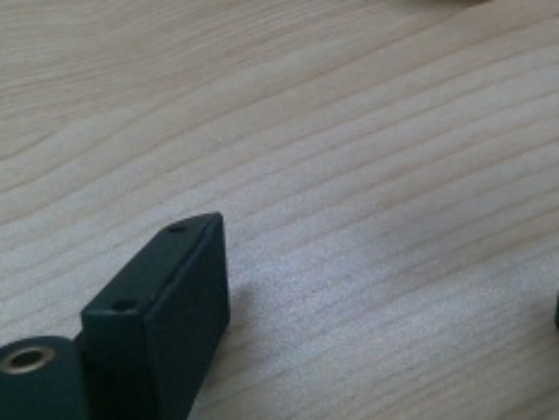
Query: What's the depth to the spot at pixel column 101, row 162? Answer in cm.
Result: Depth: 13.2 centimetres.
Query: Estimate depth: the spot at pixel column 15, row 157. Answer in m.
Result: It's about 0.136 metres away.
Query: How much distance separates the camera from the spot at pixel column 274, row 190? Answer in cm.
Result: Depth: 12.3 centimetres.
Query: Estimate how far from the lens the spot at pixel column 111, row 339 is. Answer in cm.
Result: It's roughly 6.7 centimetres from the lens.
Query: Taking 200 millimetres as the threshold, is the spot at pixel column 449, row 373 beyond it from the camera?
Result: no
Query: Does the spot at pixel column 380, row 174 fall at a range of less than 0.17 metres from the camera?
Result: yes
